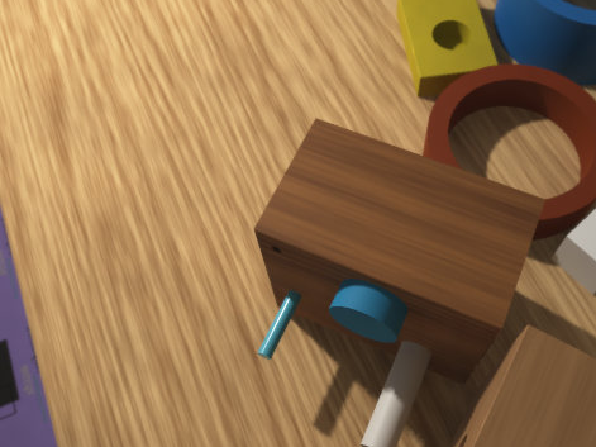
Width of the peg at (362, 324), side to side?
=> About 28 millimetres.
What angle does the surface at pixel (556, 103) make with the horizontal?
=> About 90 degrees.
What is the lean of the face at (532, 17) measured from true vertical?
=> About 0 degrees.
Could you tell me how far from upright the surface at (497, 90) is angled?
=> About 0 degrees.
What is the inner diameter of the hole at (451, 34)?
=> About 23 millimetres.
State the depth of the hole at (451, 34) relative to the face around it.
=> About 14 millimetres.
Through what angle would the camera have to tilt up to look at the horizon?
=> About 63 degrees.
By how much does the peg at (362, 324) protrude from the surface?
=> About 12 millimetres.
